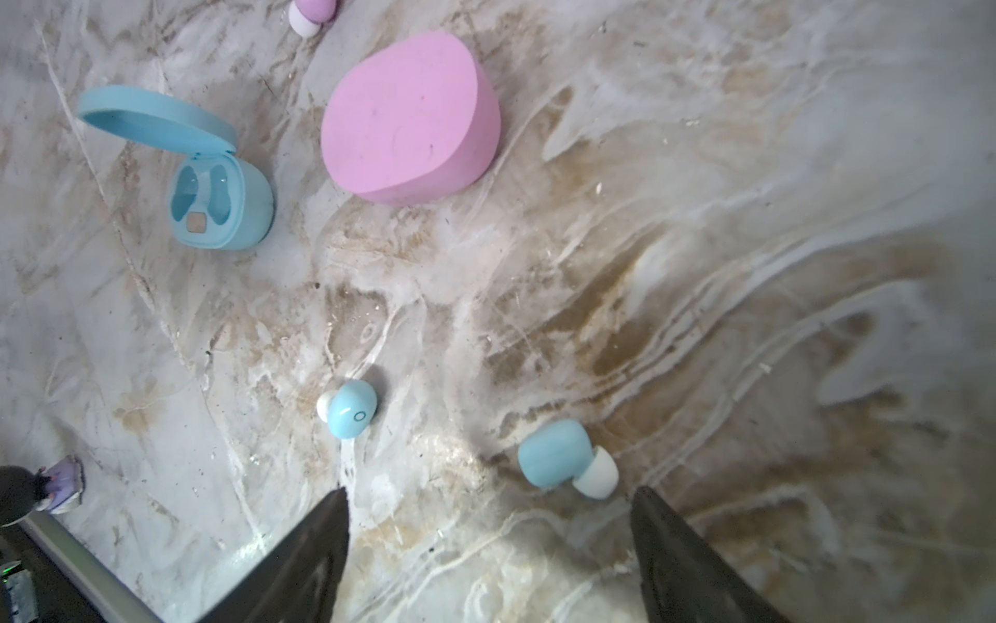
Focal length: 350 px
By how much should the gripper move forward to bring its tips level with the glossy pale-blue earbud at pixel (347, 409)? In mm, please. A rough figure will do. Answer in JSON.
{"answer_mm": 36}
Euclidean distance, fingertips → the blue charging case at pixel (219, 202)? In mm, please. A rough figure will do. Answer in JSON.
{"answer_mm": 165}
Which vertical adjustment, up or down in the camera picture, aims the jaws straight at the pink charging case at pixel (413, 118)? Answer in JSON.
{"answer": "up"}
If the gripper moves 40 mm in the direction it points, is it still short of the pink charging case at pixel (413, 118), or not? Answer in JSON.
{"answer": true}
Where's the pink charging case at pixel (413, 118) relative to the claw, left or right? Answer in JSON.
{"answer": "left"}
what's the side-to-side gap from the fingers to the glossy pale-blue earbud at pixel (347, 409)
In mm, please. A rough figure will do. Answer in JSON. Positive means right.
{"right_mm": -50}
